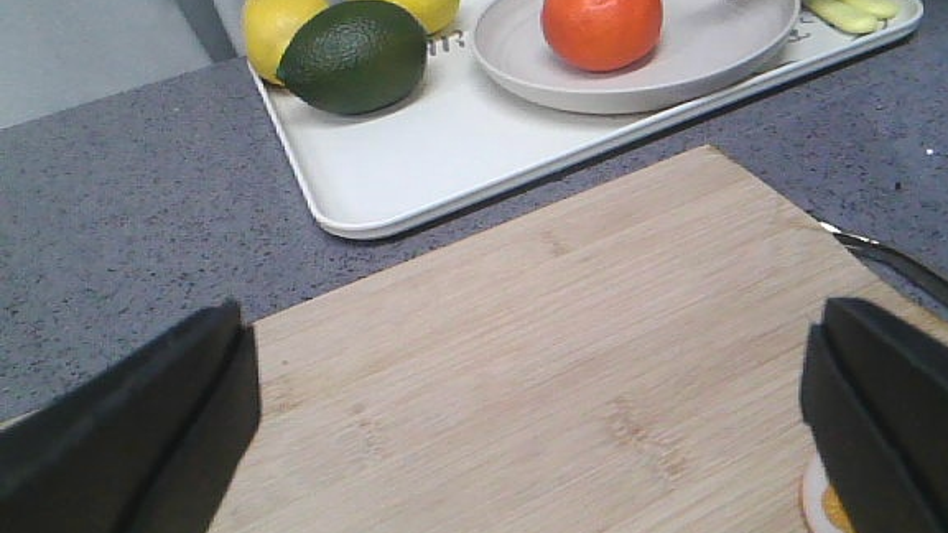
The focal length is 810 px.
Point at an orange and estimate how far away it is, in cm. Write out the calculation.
Pixel: (601, 12)
Opposite edges: (542, 15), (662, 15)
Span in pixels = 662 - 542 = 120 px
Actual span: about 7.0 cm
Distance from the camera = focal length * actual span / span in pixels = 810 * 7.0 / 120 = 47.2 cm
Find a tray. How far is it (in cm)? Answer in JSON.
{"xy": [379, 176], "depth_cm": 42.7}
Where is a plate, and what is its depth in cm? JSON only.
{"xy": [715, 41], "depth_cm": 50.1}
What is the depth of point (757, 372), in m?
0.272
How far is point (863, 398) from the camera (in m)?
0.090
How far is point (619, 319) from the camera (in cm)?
30.0
